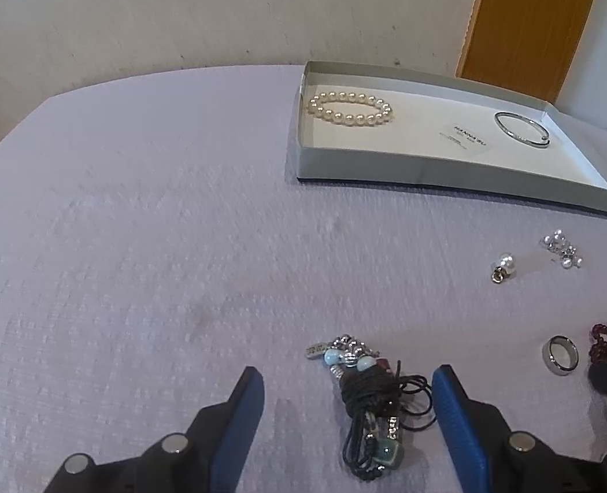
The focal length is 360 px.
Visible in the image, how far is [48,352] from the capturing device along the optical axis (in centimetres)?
14.6

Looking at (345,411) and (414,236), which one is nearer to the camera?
(345,411)

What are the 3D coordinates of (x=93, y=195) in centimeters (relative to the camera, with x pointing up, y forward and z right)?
(4.2, 23.0, -15.7)

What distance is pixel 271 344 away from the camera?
0.503ft

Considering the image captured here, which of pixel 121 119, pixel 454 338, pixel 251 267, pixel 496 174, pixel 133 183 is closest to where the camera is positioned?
pixel 454 338

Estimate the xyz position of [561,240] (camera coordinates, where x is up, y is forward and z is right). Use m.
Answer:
(0.009, 0.205, 0.183)

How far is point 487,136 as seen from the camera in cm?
30.1

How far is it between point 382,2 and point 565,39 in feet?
0.844

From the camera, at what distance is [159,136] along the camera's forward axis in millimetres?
282

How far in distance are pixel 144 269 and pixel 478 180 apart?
22.0 cm

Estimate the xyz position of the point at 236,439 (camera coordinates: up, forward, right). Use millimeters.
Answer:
(-50, 83, -19)

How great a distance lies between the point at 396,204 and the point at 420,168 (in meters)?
0.029

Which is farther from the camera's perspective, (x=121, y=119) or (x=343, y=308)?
(x=121, y=119)

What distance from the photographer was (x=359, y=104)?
0.325 m

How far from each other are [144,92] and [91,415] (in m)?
0.362

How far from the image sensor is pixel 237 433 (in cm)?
8.5

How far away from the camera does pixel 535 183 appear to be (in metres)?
0.217

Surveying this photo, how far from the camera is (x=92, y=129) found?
0.309 meters

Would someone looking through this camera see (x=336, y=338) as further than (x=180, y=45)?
No

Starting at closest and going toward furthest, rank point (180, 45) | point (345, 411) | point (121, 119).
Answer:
point (345, 411) < point (121, 119) < point (180, 45)

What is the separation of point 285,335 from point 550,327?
0.144 m

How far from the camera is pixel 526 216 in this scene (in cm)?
22.1

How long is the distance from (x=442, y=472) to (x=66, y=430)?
167mm
